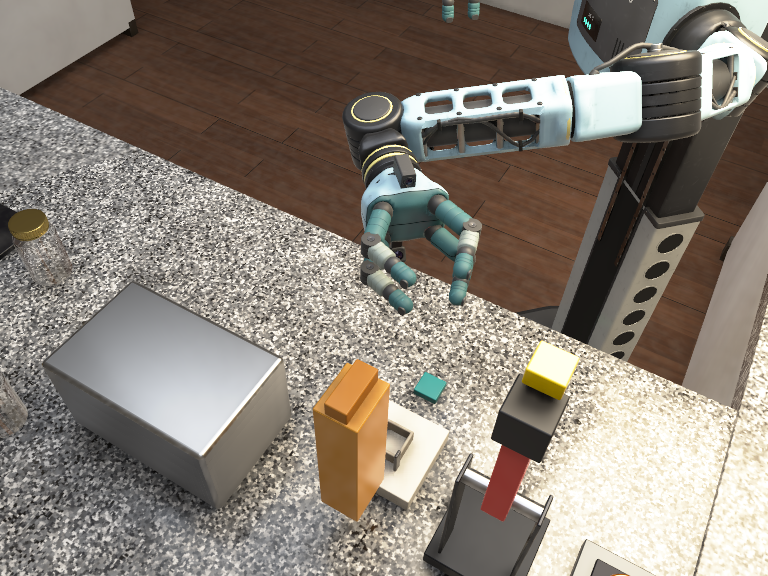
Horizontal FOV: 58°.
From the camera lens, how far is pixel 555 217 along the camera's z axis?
2706mm

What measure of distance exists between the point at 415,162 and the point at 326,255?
0.62 meters

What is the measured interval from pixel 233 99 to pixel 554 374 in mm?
2868

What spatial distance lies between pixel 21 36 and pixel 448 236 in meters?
2.96

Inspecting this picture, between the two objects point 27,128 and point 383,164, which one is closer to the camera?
point 383,164

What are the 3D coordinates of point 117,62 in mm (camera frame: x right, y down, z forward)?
(-1286, -1088, 3324)

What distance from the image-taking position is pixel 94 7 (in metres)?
3.21

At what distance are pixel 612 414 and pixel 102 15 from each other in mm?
3134

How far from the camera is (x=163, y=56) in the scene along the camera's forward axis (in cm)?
337.0

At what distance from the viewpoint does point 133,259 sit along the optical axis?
1271 mm

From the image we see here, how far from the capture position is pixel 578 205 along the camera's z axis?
108.47 inches

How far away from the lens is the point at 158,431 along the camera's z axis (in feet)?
2.85

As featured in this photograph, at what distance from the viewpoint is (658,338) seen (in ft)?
7.65

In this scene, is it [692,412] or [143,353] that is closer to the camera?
[143,353]

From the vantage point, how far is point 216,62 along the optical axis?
3.35 m

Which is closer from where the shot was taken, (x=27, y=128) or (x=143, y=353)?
(x=143, y=353)

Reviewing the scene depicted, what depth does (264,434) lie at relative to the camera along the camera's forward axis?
3.258 feet

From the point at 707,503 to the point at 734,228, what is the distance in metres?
2.00

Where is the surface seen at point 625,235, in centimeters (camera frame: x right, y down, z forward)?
(52.8, -11.5, 150.5)

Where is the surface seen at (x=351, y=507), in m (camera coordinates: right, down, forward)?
(-0.041, 0.274, 0.859)

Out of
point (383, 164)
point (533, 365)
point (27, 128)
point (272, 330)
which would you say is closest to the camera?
point (533, 365)

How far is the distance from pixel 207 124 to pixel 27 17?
862 millimetres

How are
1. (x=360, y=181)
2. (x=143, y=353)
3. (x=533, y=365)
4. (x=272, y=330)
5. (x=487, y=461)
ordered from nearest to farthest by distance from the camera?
(x=533, y=365) → (x=143, y=353) → (x=487, y=461) → (x=272, y=330) → (x=360, y=181)
